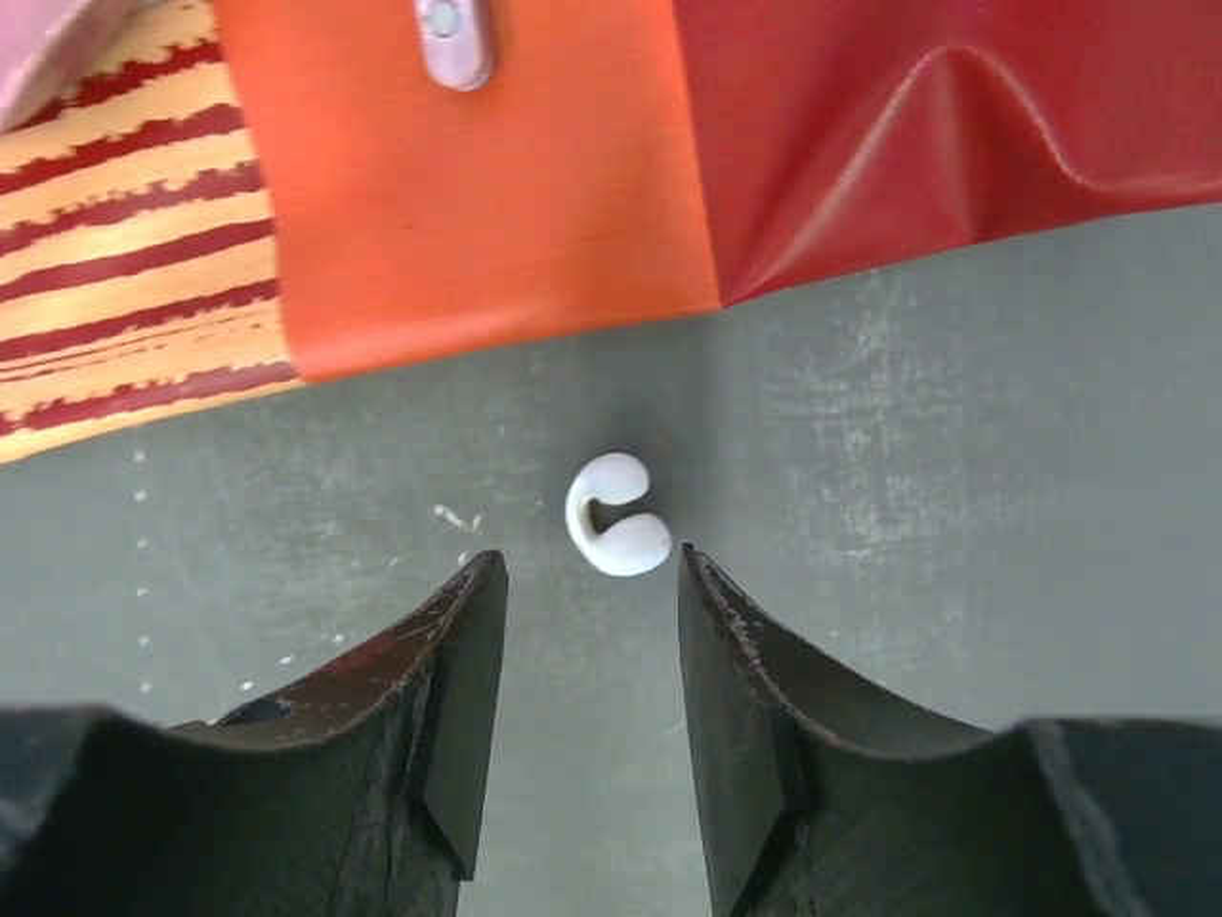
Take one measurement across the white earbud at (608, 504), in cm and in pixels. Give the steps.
Actual span ≈ 2.8 cm
Opposite edges: (593, 461), (634, 576)
Span in pixels = √((634 - 593)² + (576 - 461)²) = 122 px
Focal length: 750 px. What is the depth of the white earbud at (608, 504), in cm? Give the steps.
Distance from the camera = focal length · actual span / span in pixels = 750 · 2.8 / 122 = 17.2 cm
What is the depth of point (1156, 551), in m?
0.168
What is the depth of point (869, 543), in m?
0.174
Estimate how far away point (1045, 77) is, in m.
0.124
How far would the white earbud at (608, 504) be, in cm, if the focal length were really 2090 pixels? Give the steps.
Distance from the camera = focal length · actual span / span in pixels = 2090 · 2.8 / 122 = 48.0 cm
